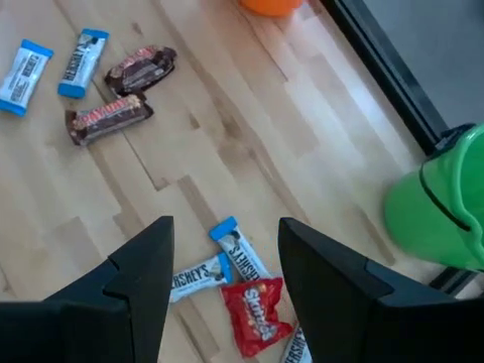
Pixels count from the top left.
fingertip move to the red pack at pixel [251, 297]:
Right: 4.0 centimetres, then down: 19.0 centimetres, then forward: 19.2 centimetres
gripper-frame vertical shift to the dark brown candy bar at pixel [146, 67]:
Up: 4.4 centimetres
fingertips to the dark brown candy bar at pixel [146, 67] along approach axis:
31.8 centimetres
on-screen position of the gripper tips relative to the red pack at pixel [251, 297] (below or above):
Above
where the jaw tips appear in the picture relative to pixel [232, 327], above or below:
Above
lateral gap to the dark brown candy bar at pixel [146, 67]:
Left: 8.0 centimetres
